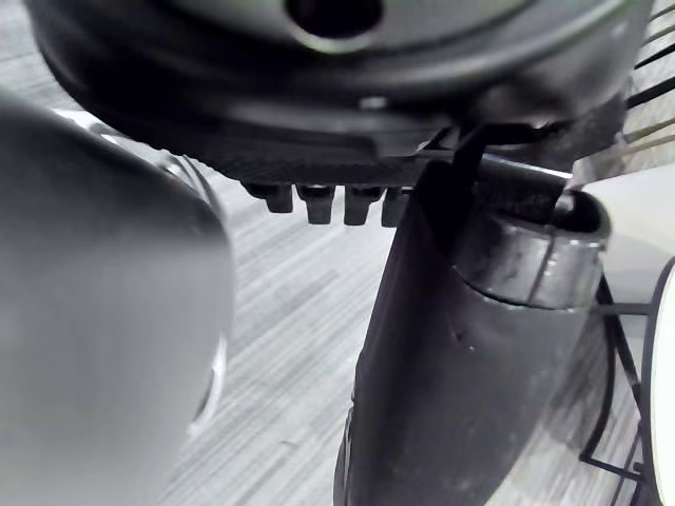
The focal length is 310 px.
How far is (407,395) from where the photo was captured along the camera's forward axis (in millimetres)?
71

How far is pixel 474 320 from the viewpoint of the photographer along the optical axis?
0.060 metres

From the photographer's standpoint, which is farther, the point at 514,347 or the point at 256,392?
the point at 256,392

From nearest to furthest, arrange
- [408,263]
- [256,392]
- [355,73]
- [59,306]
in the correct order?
[355,73] → [408,263] → [59,306] → [256,392]

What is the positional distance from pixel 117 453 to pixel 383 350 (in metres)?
0.143

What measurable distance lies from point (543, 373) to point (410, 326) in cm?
2.7

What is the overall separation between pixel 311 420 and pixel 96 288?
2.184 feet

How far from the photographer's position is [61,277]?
0.363 ft

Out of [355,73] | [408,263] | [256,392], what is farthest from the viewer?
[256,392]

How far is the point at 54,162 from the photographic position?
11.5 centimetres

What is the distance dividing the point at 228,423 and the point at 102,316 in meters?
0.582

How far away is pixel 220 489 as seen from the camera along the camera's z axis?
60.7 cm

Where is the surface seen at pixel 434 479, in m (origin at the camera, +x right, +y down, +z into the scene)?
(0.020, 0.050, 0.075)

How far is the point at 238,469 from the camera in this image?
0.623m

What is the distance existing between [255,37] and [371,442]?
0.085m

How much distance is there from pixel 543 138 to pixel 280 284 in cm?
64.5

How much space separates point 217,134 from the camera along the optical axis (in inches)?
2.16

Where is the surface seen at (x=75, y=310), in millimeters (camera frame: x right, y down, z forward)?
(-101, 15, 115)

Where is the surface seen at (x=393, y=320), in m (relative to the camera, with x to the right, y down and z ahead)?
(0.010, 0.012, 0.073)

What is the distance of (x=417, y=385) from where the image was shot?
0.069m

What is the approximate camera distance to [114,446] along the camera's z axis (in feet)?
0.452

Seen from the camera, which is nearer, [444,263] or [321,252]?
[444,263]

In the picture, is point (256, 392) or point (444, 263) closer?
point (444, 263)
